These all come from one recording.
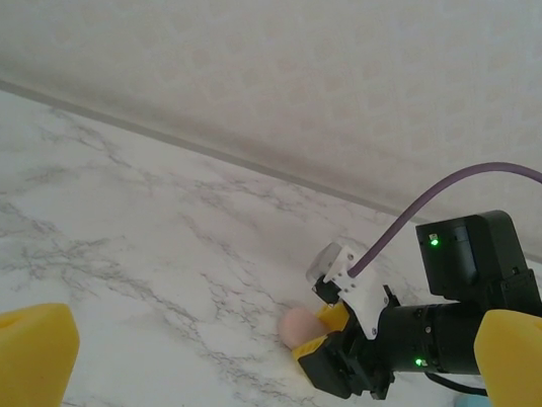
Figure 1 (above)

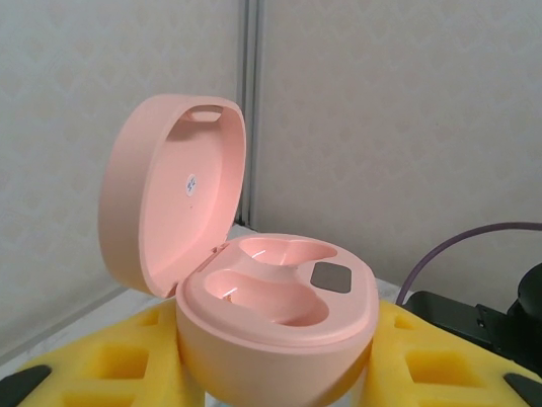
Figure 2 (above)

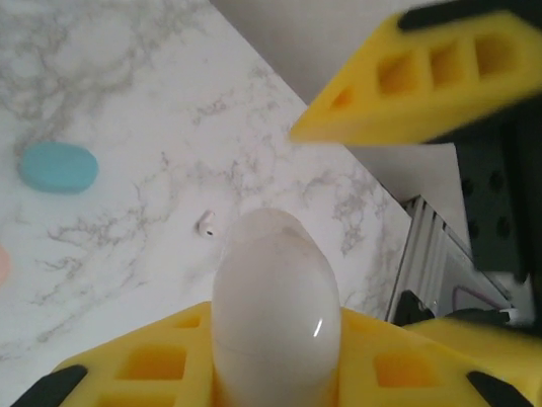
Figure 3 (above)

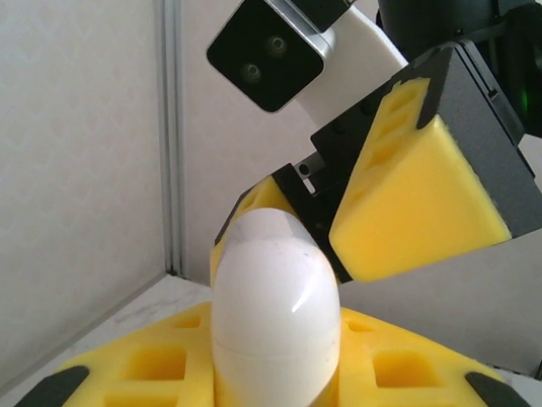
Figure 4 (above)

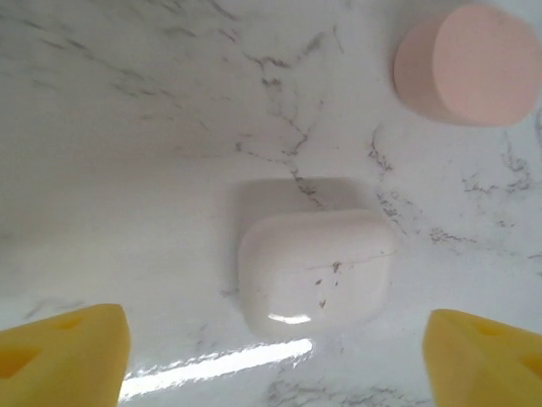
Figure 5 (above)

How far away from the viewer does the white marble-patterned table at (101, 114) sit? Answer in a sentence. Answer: The estimated depth of the white marble-patterned table at (101, 114) from the camera is 115mm.
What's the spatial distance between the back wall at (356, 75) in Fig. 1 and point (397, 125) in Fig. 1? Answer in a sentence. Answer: Measured point to point, the back wall at (356, 75) in Fig. 1 and point (397, 125) in Fig. 1 are 100mm apart.
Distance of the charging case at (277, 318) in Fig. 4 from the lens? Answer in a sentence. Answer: Relative to the camera, the charging case at (277, 318) in Fig. 4 sits at a depth of 56mm.
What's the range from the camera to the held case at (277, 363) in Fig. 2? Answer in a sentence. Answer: The range from the camera to the held case at (277, 363) in Fig. 2 is 60mm.
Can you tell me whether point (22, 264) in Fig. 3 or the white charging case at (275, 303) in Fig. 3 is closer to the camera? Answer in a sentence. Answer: The nearer to the camera, of point (22, 264) in Fig. 3 and the white charging case at (275, 303) in Fig. 3, is the white charging case at (275, 303) in Fig. 3.
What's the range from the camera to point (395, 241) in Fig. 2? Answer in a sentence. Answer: Measured from the camera, point (395, 241) in Fig. 2 is 745mm away.
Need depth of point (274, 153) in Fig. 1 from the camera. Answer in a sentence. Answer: Measured from the camera, point (274, 153) in Fig. 1 is 584mm away.
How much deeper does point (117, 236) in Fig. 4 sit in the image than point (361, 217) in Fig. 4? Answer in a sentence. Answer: Along the optical axis, point (117, 236) in Fig. 4 is offset behind point (361, 217) in Fig. 4 by 624mm.
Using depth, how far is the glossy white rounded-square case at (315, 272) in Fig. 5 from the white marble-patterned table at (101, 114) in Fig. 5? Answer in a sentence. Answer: The distance of the glossy white rounded-square case at (315, 272) in Fig. 5 from the white marble-patterned table at (101, 114) in Fig. 5 is about 81mm.
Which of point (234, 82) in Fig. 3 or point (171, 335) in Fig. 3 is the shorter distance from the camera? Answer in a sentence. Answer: Looking at point (234, 82) in Fig. 3 and point (171, 335) in Fig. 3, what sits nearer the lens is point (171, 335) in Fig. 3.
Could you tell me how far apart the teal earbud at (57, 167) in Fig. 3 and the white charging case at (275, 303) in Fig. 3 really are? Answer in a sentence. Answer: The distance from the teal earbud at (57, 167) in Fig. 3 to the white charging case at (275, 303) in Fig. 3 is 331mm.
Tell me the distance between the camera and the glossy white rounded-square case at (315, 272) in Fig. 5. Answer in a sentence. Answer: Relative to the camera, the glossy white rounded-square case at (315, 272) in Fig. 5 sits at a depth of 129mm.
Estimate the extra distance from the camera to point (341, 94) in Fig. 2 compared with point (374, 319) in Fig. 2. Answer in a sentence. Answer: The additional distance from the camera to point (341, 94) in Fig. 2, beyond point (374, 319) in Fig. 2, is 639mm.
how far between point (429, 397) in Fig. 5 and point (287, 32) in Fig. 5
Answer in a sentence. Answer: The real-world distance between point (429, 397) in Fig. 5 and point (287, 32) in Fig. 5 is approximately 178mm.
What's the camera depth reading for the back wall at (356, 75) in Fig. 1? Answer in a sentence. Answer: The back wall at (356, 75) in Fig. 1 has a depth from the camera of 480mm.
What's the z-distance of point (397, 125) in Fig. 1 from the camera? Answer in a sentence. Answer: From the lens, point (397, 125) in Fig. 1 is about 534mm away.
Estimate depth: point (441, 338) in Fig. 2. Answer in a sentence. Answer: Point (441, 338) in Fig. 2 sits 70mm from the camera.
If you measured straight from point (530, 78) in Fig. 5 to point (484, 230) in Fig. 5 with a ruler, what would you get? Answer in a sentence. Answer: In the real scene, point (530, 78) in Fig. 5 and point (484, 230) in Fig. 5 are separated by 72mm, point to point.
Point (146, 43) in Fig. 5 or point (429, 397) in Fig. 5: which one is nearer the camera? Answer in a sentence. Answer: Between point (146, 43) in Fig. 5 and point (429, 397) in Fig. 5, the one more in the foreground is point (146, 43) in Fig. 5.
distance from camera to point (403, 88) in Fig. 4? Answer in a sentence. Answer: The estimated depth of point (403, 88) in Fig. 4 from the camera is 127mm.
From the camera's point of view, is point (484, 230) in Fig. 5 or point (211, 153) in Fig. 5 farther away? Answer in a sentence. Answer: Ranking point (211, 153) in Fig. 5 and point (484, 230) in Fig. 5 by depth, the farther comes out as point (484, 230) in Fig. 5.
